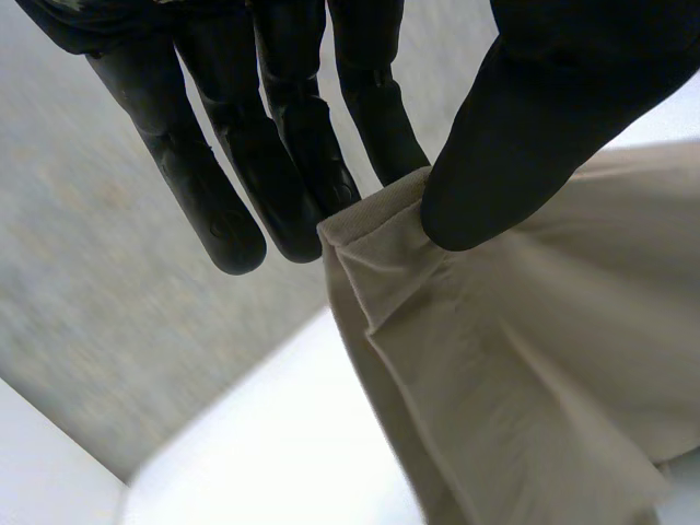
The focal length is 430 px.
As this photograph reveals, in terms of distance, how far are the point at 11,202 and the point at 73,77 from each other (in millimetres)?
224

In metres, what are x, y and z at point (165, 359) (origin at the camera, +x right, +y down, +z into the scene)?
(-0.339, 0.171, 0.782)

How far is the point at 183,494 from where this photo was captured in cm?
61.0

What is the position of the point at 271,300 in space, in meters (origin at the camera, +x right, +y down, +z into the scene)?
(-0.155, 0.067, 0.841)

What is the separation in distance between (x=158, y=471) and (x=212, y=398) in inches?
5.88

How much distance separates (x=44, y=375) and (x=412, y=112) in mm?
847

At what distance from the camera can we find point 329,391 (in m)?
0.600

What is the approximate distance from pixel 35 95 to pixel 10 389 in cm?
47.4

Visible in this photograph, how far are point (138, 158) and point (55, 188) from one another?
137 millimetres

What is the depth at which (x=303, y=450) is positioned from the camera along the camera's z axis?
521 millimetres

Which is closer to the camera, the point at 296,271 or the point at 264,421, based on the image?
the point at 264,421

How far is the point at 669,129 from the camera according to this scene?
0.622m

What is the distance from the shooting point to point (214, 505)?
1.765ft

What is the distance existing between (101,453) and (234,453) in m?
0.316

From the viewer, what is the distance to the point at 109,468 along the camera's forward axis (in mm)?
761

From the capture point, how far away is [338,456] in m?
0.472

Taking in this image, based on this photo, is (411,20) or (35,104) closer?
(35,104)

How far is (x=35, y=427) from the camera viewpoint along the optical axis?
673 mm

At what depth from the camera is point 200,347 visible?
80.2 centimetres

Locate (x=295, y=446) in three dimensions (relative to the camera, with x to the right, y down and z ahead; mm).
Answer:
(-69, 227, 537)
